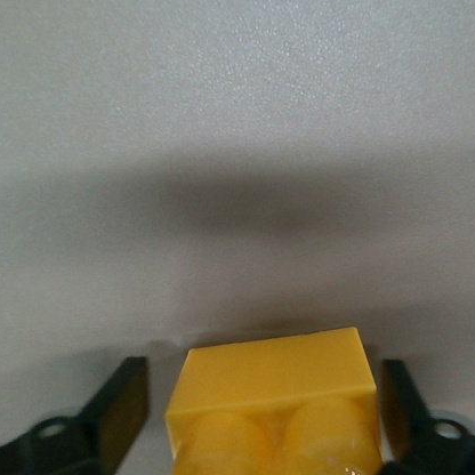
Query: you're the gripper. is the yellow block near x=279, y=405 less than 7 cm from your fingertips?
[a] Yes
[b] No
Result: a
